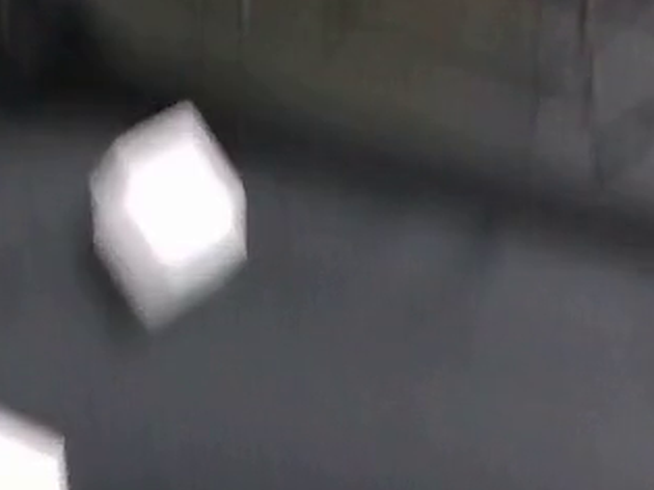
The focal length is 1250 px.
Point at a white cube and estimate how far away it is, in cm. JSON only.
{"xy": [165, 189], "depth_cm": 42.6}
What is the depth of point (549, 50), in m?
0.549
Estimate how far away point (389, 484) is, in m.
0.447
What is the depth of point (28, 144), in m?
0.440
